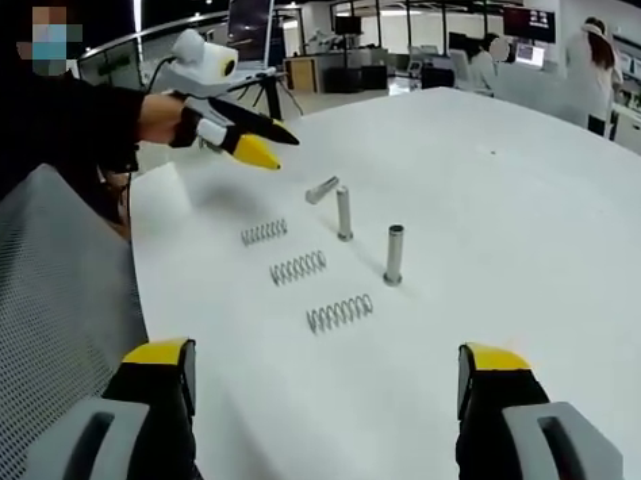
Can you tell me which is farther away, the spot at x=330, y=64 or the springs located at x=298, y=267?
The spot at x=330, y=64.
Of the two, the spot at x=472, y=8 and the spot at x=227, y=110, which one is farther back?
The spot at x=472, y=8.
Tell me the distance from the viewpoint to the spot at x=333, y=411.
16.5 centimetres.
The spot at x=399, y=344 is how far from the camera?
20.0 centimetres.
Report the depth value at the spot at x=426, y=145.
49.3 centimetres.
